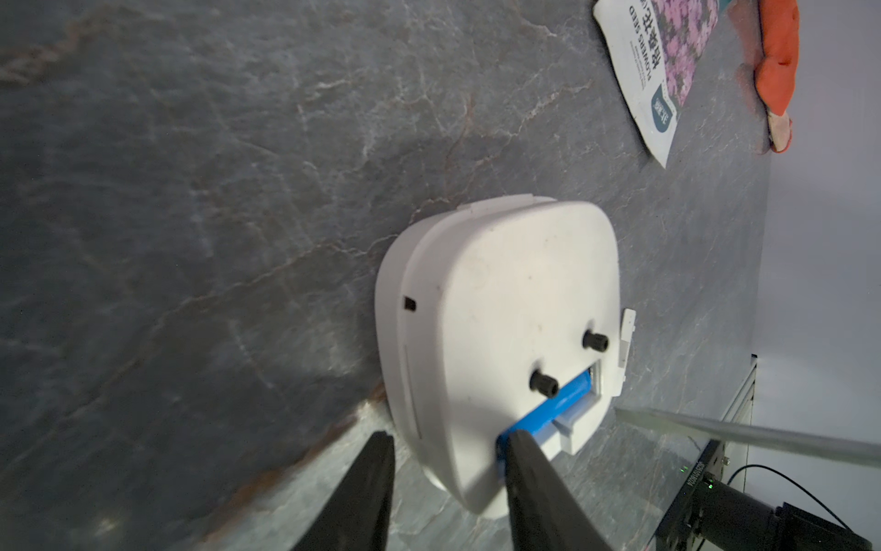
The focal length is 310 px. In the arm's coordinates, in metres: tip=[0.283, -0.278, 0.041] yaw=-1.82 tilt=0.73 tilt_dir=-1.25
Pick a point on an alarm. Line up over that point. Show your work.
Alarm: pixel (515, 304)
Where the gripper would land: (444, 446)
Error right in the image ≈ 0.015 m
Error up in the image ≈ 0.042 m
Image right, in the arm's axes = (cos(yaw), sin(yaw)) = (cos(-1.82), sin(-1.82)) = (-0.247, -0.969)
Image up, in the arm's axes = (-sin(yaw), cos(yaw)) = (0.969, -0.247)
Move = error right × image right + error up × image up = 0.015 × (-0.247, -0.969) + 0.042 × (0.969, -0.247) = (0.037, -0.025) m
Goal = tip + move = (0.283, -0.278) + (0.037, -0.025) = (0.320, -0.303) m
Distance to move = √(0.037² + (-0.025)²) = 0.045 m
Lined up before moving (within 0.02 m)? 0.045 ≥ 0.02, so no
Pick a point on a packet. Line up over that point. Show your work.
Packet: pixel (653, 71)
Where the gripper would land: (444, 446)
Error right in the image ≈ 0.171 m
Error up in the image ≈ 0.155 m
Image right, in the arm's axes = (cos(yaw), sin(yaw)) = (cos(-1.82), sin(-1.82)) = (-0.247, -0.969)
Image up, in the arm's axes = (-sin(yaw), cos(yaw)) = (0.969, -0.247)
Move = error right × image right + error up × image up = 0.171 × (-0.247, -0.969) + 0.155 × (0.969, -0.247) = (0.108, -0.204) m
Goal = tip + move = (0.283, -0.278) + (0.108, -0.204) = (0.391, -0.482) m
Distance to move = √(0.108² + (-0.204)²) = 0.231 m
Lined up before moving (within 0.02 m)? 0.231 ≥ 0.02, so no
